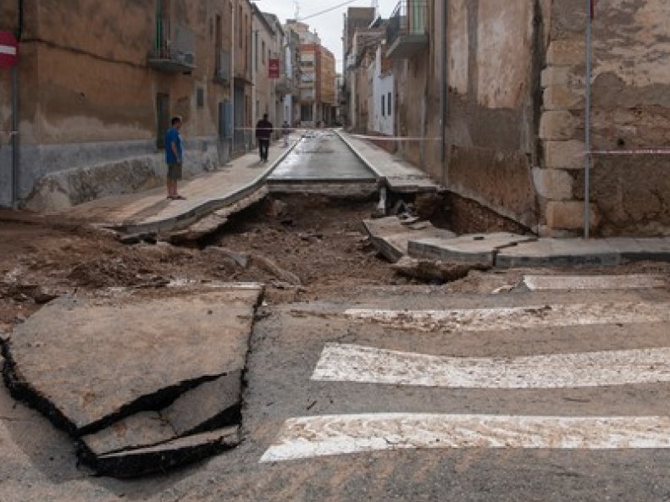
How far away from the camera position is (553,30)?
9.58 m

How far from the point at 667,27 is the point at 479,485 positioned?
24.8ft

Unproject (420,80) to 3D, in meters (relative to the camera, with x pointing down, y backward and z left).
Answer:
(-4.39, -22.13, -2.20)

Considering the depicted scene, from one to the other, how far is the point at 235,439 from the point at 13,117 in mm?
9368

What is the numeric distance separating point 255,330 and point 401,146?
22.6m

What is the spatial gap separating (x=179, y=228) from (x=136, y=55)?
6030mm

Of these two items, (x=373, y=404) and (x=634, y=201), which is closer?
(x=373, y=404)

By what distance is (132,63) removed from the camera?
16.6 m

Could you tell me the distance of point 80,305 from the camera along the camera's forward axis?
6.64 m

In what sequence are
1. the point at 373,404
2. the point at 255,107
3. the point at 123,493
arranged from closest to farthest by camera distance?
1. the point at 123,493
2. the point at 373,404
3. the point at 255,107

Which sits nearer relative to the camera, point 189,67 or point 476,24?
point 476,24

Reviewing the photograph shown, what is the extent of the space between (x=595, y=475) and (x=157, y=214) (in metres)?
9.62

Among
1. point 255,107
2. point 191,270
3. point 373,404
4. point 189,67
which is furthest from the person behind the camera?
point 255,107

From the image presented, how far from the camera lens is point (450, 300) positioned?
7387 millimetres

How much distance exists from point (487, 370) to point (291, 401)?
1396 millimetres

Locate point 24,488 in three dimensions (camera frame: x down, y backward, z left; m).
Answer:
(1.11, -3.94, 1.45)

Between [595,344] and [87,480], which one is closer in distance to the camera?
[87,480]

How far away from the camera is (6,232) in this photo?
10.6 m

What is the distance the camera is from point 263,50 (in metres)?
41.8

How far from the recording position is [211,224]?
1307 centimetres

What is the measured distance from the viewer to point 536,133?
10.1 m

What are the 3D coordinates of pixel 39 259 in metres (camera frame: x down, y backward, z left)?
(0.09, -9.41, 3.30)

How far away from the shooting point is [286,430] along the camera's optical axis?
4.37 m
